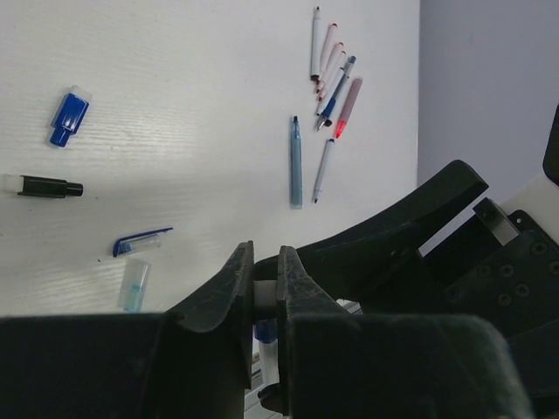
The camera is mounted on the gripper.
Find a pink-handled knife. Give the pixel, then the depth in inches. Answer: I'd need a view that shows the pink-handled knife, and this one doesn't.
